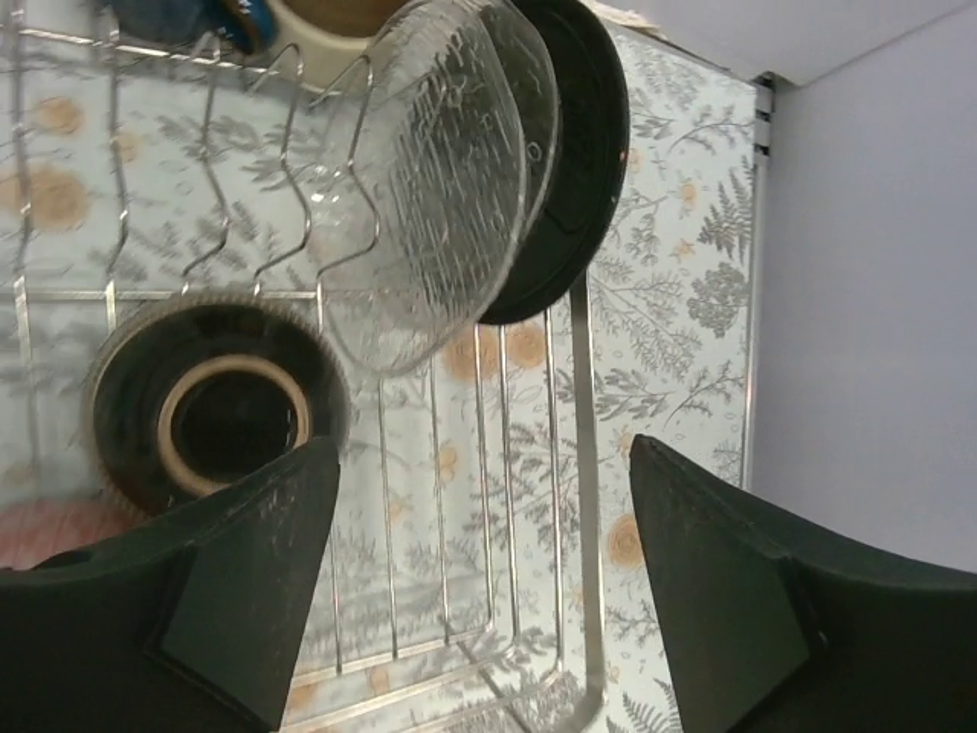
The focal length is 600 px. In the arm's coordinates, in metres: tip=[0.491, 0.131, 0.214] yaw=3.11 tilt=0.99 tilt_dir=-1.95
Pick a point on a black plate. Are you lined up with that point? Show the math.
Black plate: at (565, 237)
Going straight down, the gripper lands at: (322, 419)
Offset right in the picture ≈ 0.068 m
Offset up in the picture ≈ 0.075 m
Picture right, in the arm's axes = (cos(yaw), sin(yaw)) = (cos(3.11), sin(3.11)) = (-1.000, 0.032)
Picture up, in the arm's axes = (-sin(yaw), cos(yaw)) = (-0.032, -1.000)
Move = offset right × picture right + offset up × picture up = 0.068 × (-1.000, 0.032) + 0.075 × (-0.032, -1.000) = (-0.070, -0.073) m
New position = tip + move = (0.491, 0.131) + (-0.070, -0.073) = (0.421, 0.058) m
Length of the move = √((-0.070)² + (-0.073)²) = 0.101 m
Lined up (within 0.02 m)? 0.101 ≥ 0.02, so no
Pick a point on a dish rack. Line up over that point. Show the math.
Dish rack: at (460, 603)
Going straight down, the gripper lands at: (322, 419)
Offset right in the picture ≈ 0.084 m
Offset up in the picture ≈ -0.114 m
Picture right, in the arm's axes = (cos(yaw), sin(yaw)) = (cos(3.11), sin(3.11)) = (-1.000, 0.032)
Picture up, in the arm's axes = (-sin(yaw), cos(yaw)) = (-0.032, -1.000)
Move = offset right × picture right + offset up × picture up = 0.084 × (-1.000, 0.032) + (-0.114) × (-0.032, -1.000) = (-0.080, 0.117) m
New position = tip + move = (0.491, 0.131) + (-0.080, 0.117) = (0.411, 0.248) m
Length of the move = √((-0.080)² + 0.117²) = 0.142 m
Already lined up (within 0.02 m)? 0.142 ≥ 0.02, so no
